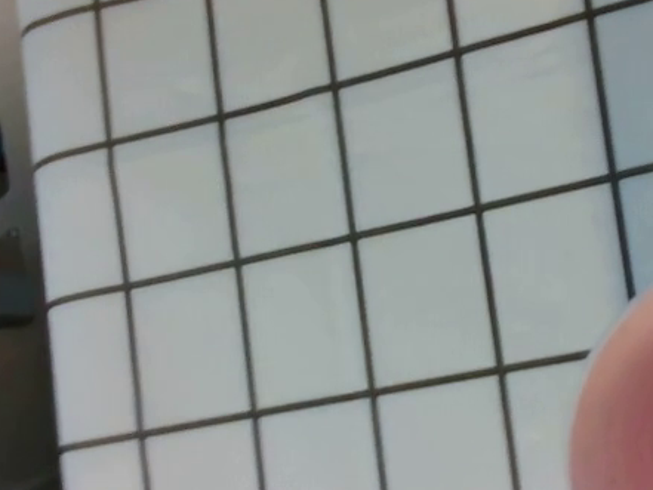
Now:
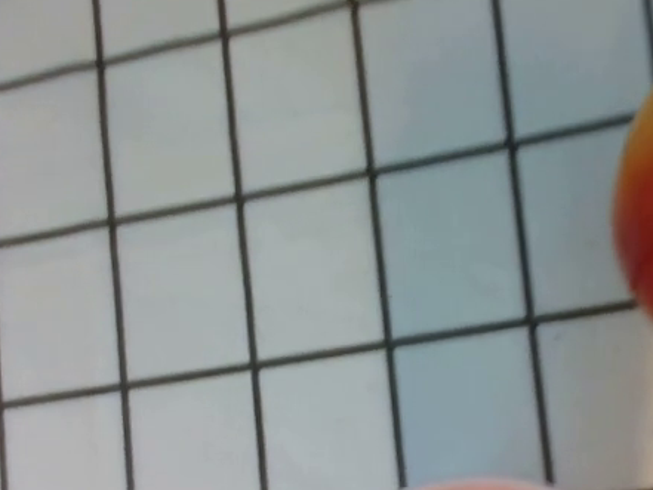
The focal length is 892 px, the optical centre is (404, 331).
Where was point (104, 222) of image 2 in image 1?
[327, 88]
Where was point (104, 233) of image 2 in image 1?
[327, 97]
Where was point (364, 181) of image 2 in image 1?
[583, 23]
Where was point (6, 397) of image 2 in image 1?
[243, 254]
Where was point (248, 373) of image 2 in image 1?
[472, 217]
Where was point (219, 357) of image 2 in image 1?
[443, 203]
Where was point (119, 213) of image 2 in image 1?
[341, 78]
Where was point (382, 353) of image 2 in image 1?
[607, 186]
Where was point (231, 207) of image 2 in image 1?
[449, 62]
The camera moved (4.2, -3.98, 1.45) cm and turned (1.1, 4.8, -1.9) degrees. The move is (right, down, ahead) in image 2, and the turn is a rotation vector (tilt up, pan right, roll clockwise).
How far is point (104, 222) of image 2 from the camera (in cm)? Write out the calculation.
Match in image 1: (327, 88)
Lens distortion: small
With the camera's turn undone = (327, 88) rotated by (-1.1, -4.8, 1.9) degrees = (259, 100)
Shift in x = 259 - 104 = 155 px
Pixels from centre = 259 - 404 = -145 px
Depth = (focal length * move right - pixels from centre * move ahead) / shift = (892 * 4.2 - (-145) * 1.45) / 155 = (3746.4 - (-210.25)) / 155 = 3956.65 / 155 = 25.5 cm
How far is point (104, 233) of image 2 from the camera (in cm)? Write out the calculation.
Match in image 1: (327, 97)
Lens distortion: small
With the camera's turn undone = (327, 97) rotated by (-1.1, -4.8, 1.9) degrees = (259, 109)
Shift in x = 259 - 104 = 155 px
Pixels from centre = 259 - 404 = -145 px
Depth = (focal length * move right - pixels from centre * move ahead) / shift = (892 * 4.2 - (-145) * 1.45) / 155 = (3746.4 - (-210.25)) / 155 = 3956.65 / 155 = 25.5 cm
